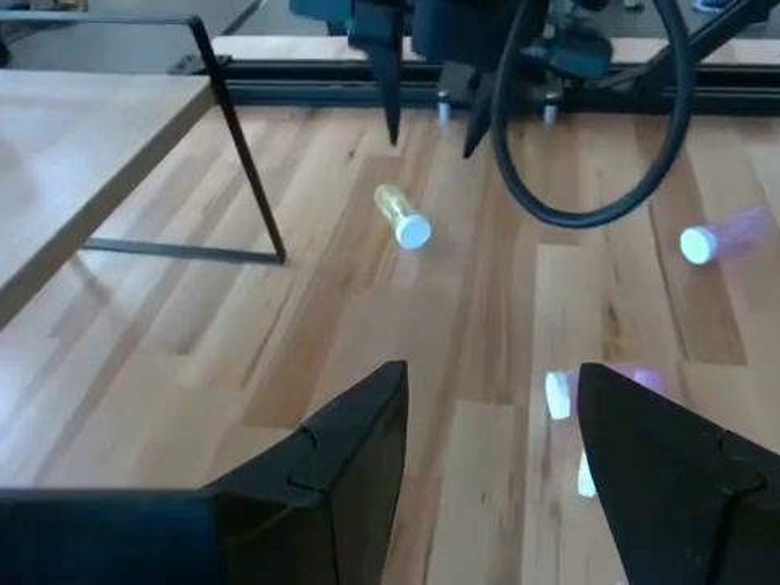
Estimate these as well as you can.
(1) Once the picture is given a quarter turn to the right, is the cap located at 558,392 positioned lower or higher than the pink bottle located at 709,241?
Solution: higher
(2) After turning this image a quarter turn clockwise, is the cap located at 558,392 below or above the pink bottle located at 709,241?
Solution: above
